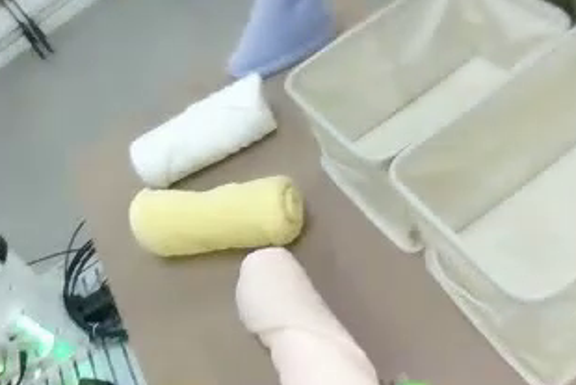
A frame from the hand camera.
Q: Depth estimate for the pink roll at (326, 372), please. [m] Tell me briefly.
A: The pink roll at (326, 372) has a depth from the camera of 0.569 m.
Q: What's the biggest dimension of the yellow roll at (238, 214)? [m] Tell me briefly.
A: The length of the yellow roll at (238, 214) is about 0.221 m.
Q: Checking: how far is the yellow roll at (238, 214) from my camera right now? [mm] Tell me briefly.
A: From where the picture was taken, the yellow roll at (238, 214) is about 784 mm away.
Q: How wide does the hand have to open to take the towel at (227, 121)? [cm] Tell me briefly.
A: A grasp on the towel at (227, 121) requires a jaw opening of about 8.2 cm.
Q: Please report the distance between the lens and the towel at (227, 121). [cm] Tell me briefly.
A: The towel at (227, 121) is at a depth of 93.3 cm.
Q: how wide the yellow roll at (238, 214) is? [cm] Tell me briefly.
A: The real width of the yellow roll at (238, 214) is roughly 7.4 cm.
